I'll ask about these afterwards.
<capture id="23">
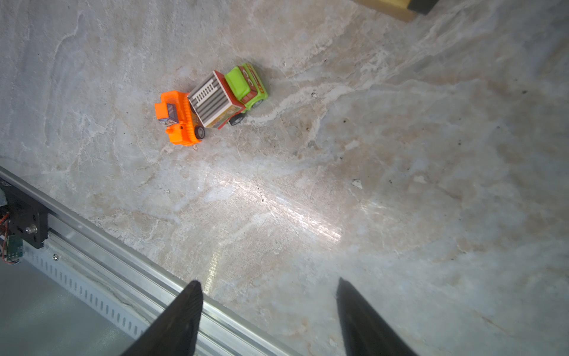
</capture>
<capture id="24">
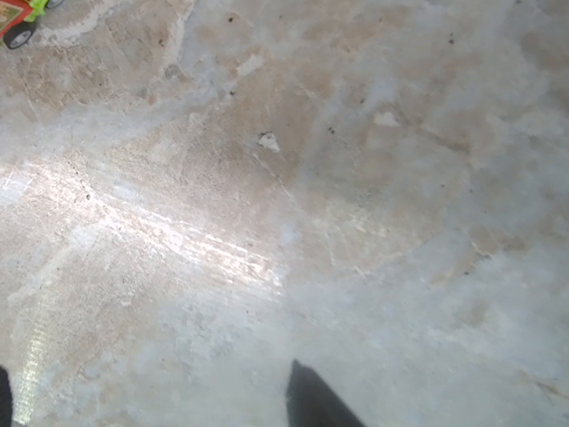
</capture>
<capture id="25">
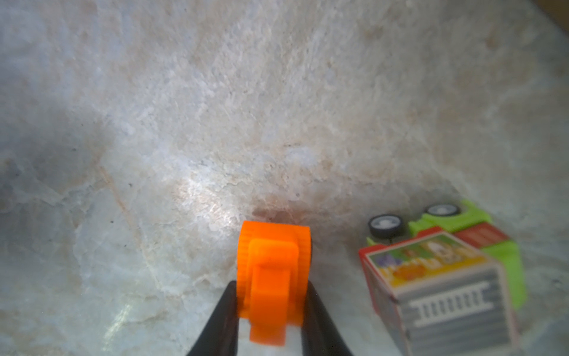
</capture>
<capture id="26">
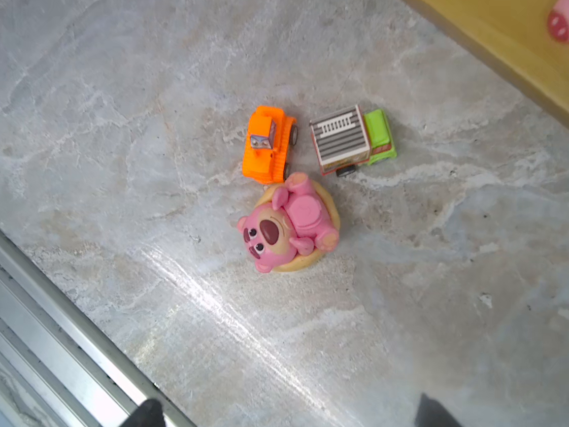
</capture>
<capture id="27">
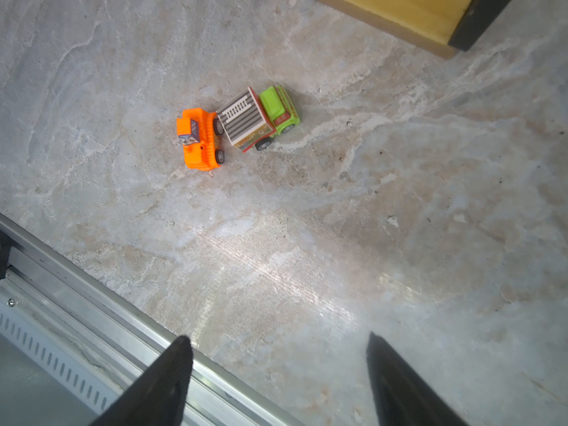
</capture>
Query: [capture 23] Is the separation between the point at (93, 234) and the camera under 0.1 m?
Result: nope
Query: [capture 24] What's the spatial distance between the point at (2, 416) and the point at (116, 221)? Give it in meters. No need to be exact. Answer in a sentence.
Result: The distance of the point at (2, 416) from the point at (116, 221) is about 0.10 m.
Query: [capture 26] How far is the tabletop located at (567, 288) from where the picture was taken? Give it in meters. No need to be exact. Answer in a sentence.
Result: The depth at the tabletop located at (567, 288) is 0.20 m.
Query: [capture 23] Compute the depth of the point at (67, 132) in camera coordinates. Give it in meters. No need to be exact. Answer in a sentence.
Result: From the lens, the point at (67, 132) is about 0.25 m away.
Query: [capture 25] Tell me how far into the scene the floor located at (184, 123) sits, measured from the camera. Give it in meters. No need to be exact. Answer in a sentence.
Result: In camera coordinates, the floor located at (184, 123) has a depth of 0.09 m.
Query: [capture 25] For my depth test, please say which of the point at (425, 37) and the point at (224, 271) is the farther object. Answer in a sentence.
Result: Between the point at (425, 37) and the point at (224, 271), the more distant from the lens is the point at (224, 271).
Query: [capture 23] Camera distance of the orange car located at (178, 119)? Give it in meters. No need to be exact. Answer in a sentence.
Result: Along the camera's viewing axis, the orange car located at (178, 119) is 0.17 m out.
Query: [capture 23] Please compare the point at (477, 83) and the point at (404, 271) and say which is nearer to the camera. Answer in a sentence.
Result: Of the point at (404, 271) and the point at (477, 83), the one nearer the lens is the point at (477, 83).
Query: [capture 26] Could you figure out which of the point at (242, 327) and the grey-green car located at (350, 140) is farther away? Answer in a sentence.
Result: Of the point at (242, 327) and the grey-green car located at (350, 140), the camera is farther from the point at (242, 327).
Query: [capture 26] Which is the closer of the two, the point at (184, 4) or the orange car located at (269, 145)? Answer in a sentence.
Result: Looking at the point at (184, 4) and the orange car located at (269, 145), the camera sits closer to the orange car located at (269, 145).
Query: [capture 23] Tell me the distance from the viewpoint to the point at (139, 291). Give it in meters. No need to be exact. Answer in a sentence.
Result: From where the picture was taken, the point at (139, 291) is about 0.27 m away.
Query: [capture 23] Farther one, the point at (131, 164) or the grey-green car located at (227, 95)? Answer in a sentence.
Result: Out of the point at (131, 164) and the grey-green car located at (227, 95), the one further from the camera is the point at (131, 164).
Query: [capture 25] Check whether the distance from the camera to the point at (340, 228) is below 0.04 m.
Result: nope
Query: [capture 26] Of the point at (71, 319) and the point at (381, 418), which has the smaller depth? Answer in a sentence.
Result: Out of the point at (71, 319) and the point at (381, 418), closest to the camera is the point at (381, 418).
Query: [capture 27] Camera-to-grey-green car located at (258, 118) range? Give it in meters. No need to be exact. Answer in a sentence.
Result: The depth of the grey-green car located at (258, 118) is 0.16 m.
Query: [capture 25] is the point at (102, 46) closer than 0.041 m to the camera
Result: nope
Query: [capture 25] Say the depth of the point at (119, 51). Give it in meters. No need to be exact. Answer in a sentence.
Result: Measured from the camera, the point at (119, 51) is 0.09 m away.
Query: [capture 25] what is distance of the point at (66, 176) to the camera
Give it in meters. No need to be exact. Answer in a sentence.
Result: Looking through the camera, the point at (66, 176) is about 0.10 m away.
